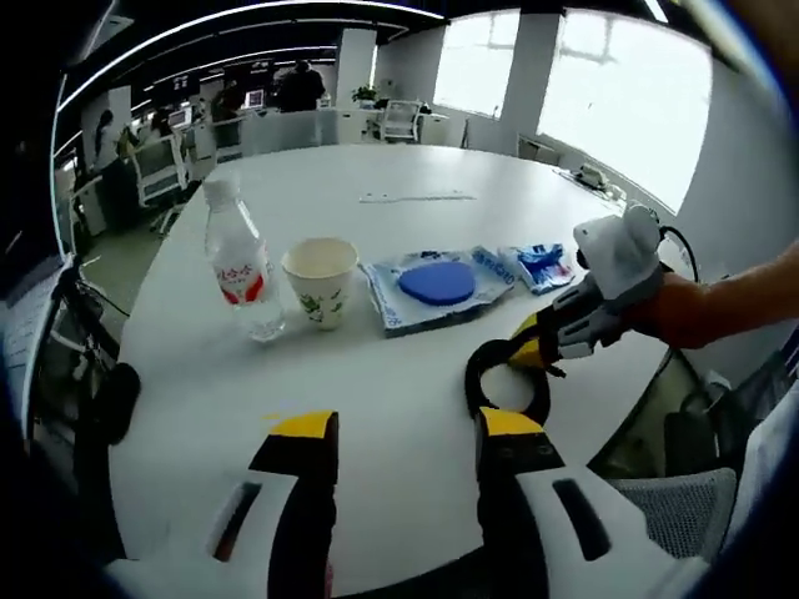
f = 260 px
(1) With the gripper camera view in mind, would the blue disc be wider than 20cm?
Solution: no
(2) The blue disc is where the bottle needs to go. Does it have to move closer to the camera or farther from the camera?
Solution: farther
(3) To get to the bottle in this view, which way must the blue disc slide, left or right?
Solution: left
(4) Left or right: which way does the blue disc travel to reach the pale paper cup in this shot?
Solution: left
